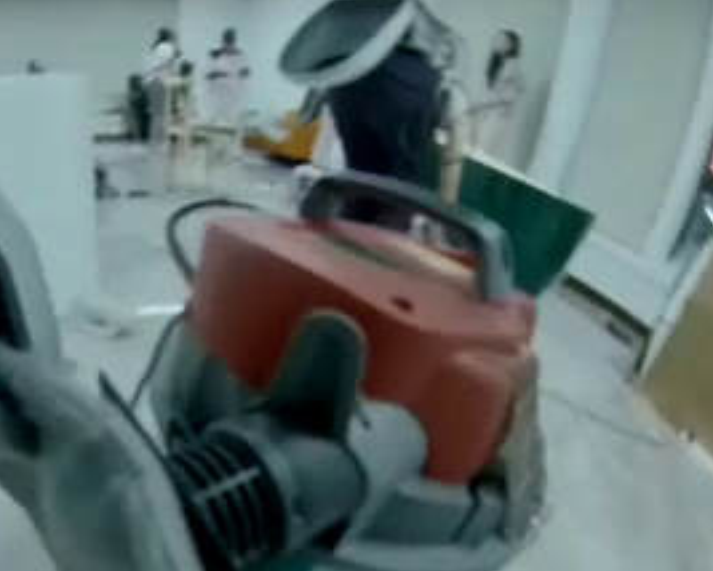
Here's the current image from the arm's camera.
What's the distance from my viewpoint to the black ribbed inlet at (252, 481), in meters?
About 0.123 meters
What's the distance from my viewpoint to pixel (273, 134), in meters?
About 5.201 meters
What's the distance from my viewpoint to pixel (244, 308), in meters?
About 0.195 meters
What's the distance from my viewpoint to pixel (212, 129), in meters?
About 2.555 meters
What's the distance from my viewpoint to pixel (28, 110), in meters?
About 0.692 meters
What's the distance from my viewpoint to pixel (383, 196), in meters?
About 0.266 meters
